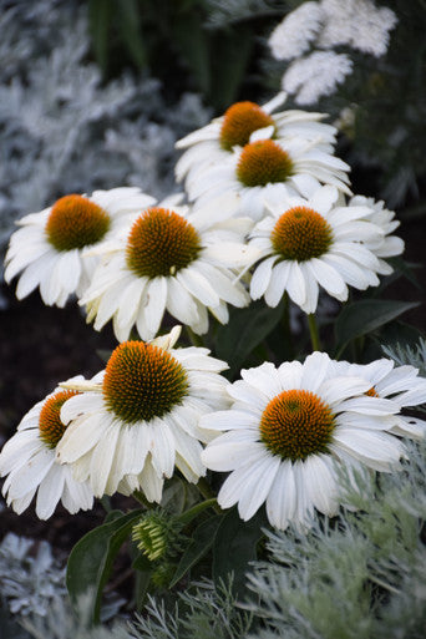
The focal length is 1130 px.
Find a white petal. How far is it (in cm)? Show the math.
Location: (155, 304)
Edge pixels: (151, 334), (158, 278)
Size in pixels = sqrt((158 - 151)**2 + (334 - 278)**2) = 56 px
True size ~ 2.6 cm
Depth = focal length * true size / size in pixels = 1130 * 2.6 / 56 = 52.5 cm
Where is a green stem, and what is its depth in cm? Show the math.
Location: (314, 333)
Edge pixels: (310, 314), (317, 349)
Size in pixels = sqrt((317 - 310)**2 + (349 - 314)**2) = 36 px
True size ~ 1.7 cm
Depth = focal length * true size / size in pixels = 1130 * 1.7 / 36 = 53.4 cm
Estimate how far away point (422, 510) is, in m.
0.416
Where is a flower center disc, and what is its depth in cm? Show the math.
Location: (142, 381)
Edge pixels: (104, 384), (187, 381)
Size in pixels = sqrt((187 - 104)**2 + (384 - 381)**2) = 83 px
True size ~ 3.6 cm
Depth = focal length * true size / size in pixels = 1130 * 3.6 / 83 = 49.0 cm
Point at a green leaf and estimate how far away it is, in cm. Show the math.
Location: (97, 558)
Edge pixels: (74, 601), (133, 511)
Size in pixels = sqrt((133 - 74)**2 + (601 - 511)**2) = 108 px
True size ~ 4.8 cm
Depth = focal length * true size / size in pixels = 1130 * 4.8 / 108 = 50.2 cm
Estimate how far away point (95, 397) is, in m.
0.489
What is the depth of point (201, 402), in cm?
48.5
